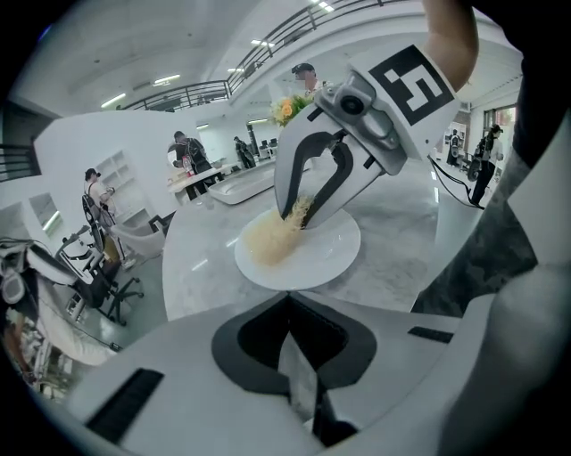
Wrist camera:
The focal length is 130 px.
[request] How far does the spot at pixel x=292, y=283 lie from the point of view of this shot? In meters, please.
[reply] About 0.115 meters.
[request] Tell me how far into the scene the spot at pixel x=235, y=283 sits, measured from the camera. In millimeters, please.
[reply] I'd estimate 132 millimeters.
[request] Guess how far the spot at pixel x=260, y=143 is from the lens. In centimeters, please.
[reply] Roughly 442.5 centimeters from the viewpoint.
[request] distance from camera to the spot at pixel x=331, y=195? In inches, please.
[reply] About 4.8 inches from the camera.
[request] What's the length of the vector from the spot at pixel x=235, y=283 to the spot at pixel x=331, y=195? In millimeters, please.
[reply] Around 133 millimeters.
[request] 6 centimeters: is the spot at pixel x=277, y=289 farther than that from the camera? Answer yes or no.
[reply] yes
